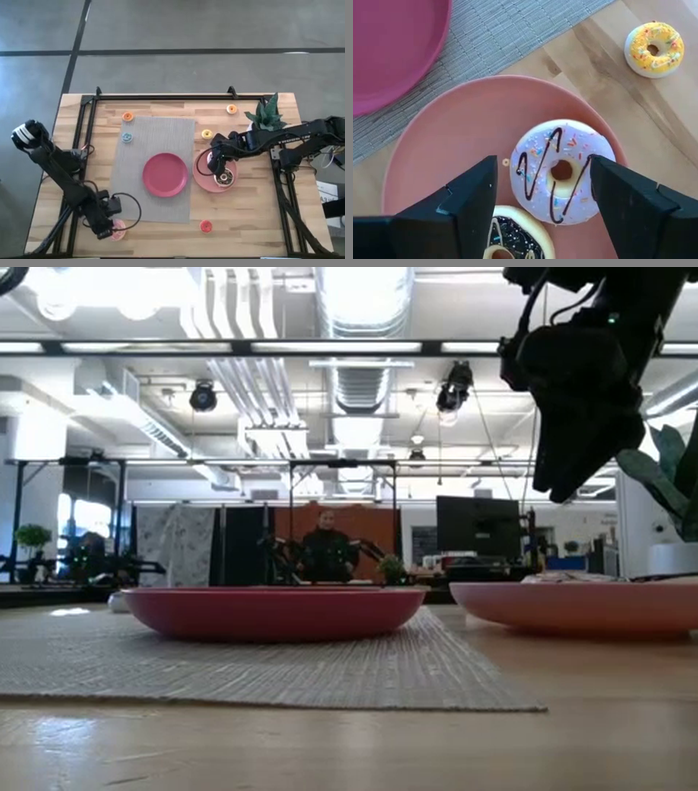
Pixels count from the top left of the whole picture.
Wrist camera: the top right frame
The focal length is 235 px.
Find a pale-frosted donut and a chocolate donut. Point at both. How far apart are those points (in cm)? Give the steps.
Pale-frosted donut: pixel (557, 172), depth ≈ 18.4 cm
Chocolate donut: pixel (507, 245), depth ≈ 17.2 cm
Difference in the image plane ≈ 6.4 cm
Depth difference = 18.4 - 17.2 = 1.2 cm
Total distance = sqrt(difference in the image plane^2 + depth difference^2) = sqrt(6.4^2 + 1.2^2) = 6.5 cm
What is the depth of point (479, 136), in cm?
20.4
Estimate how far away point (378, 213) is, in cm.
21.3
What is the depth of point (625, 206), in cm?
7.8
